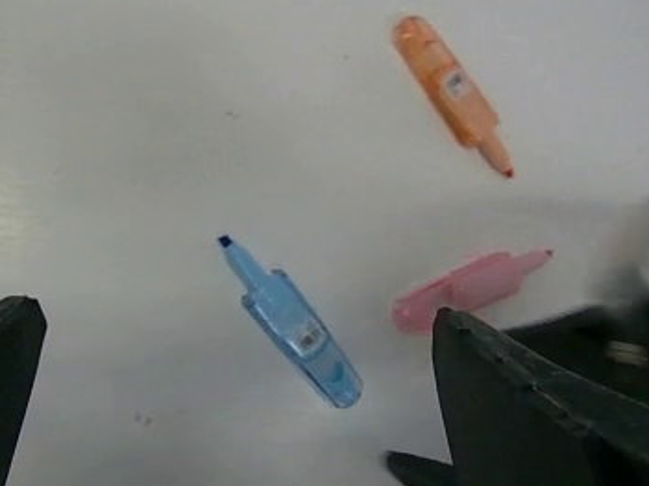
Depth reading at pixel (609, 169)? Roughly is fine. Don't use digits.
Forty-nine centimetres
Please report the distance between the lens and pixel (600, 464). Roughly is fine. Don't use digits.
Eight centimetres
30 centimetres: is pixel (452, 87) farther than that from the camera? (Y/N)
Y
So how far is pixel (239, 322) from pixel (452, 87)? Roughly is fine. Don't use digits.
Eighteen centimetres
